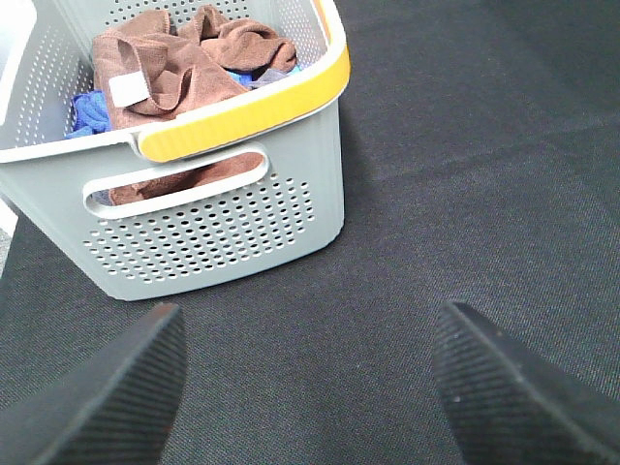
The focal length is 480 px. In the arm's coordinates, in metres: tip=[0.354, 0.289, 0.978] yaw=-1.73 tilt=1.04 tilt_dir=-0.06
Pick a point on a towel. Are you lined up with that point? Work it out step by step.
Towel: pixel (146, 58)
Spot straight below the gripper: below the picture
Gap right in the picture ≈ -0.185 m
Gap up in the picture ≈ 0.370 m
Picture right, in the arm's axes = (cos(yaw), sin(yaw)) = (cos(-1.73), sin(-1.73)) = (-0.159, -0.987)
Picture up, in the arm's axes = (-sin(yaw), cos(yaw)) = (0.987, -0.159)
Move = gap right × picture right + gap up × picture up = -0.185 × (-0.159, -0.987) + 0.370 × (0.987, -0.159) = (0.395, 0.124) m
New position = tip + move = (0.354, 0.289) + (0.395, 0.124) = (0.749, 0.413) m
Length of the move = √(0.395² + 0.124²) = 0.414 m
Lined up (within 0.02 m)? 0.414 ≥ 0.02, so no
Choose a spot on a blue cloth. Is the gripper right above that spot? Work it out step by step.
Blue cloth: pixel (88, 110)
Spot straight below the gripper: below the picture
Gap right in the picture ≈ -0.246 m
Gap up in the picture ≈ 0.327 m
Picture right, in the arm's axes = (cos(yaw), sin(yaw)) = (cos(-1.73), sin(-1.73)) = (-0.159, -0.987)
Picture up, in the arm's axes = (-sin(yaw), cos(yaw)) = (0.987, -0.159)
Move = gap right × picture right + gap up × picture up = -0.246 × (-0.159, -0.987) + 0.327 × (0.987, -0.159) = (0.362, 0.191) m
New position = tip + move = (0.354, 0.289) + (0.362, 0.191) = (0.716, 0.480) m
Length of the move = √(0.362² + 0.191²) = 0.409 m
Lined up (within 0.02 m)? 0.409 ≥ 0.02, so no
